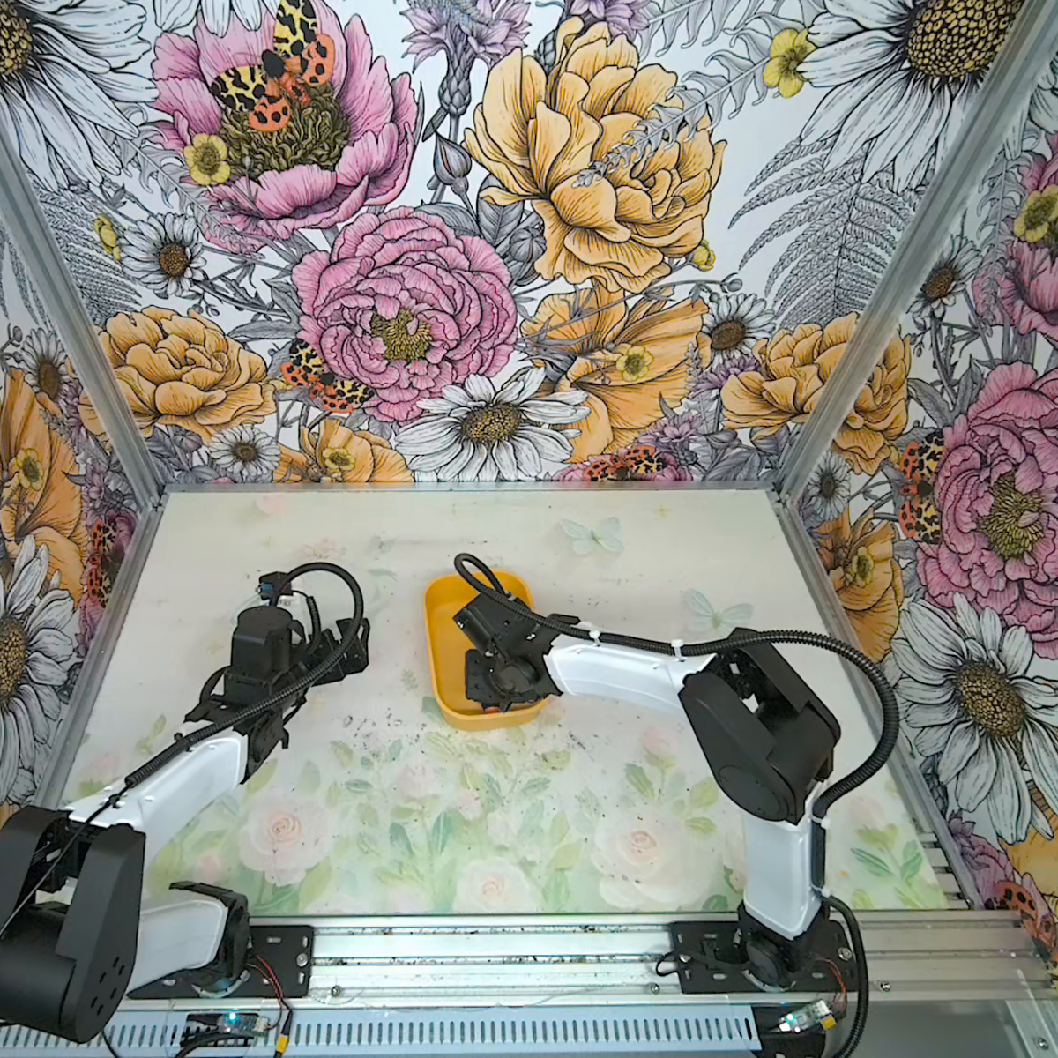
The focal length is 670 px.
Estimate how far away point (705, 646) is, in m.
0.56
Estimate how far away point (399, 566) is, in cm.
113.7
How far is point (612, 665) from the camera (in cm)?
62.0
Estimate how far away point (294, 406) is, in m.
1.15
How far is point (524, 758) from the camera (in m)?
0.91
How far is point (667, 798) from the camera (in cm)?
87.8
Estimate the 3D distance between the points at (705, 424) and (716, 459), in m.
0.10
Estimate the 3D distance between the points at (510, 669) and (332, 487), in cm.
68.7
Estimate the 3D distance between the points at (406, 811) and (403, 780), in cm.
4.1
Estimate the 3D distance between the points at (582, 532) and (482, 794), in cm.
50.1
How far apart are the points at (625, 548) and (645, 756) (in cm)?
37.3
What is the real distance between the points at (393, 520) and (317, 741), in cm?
42.7
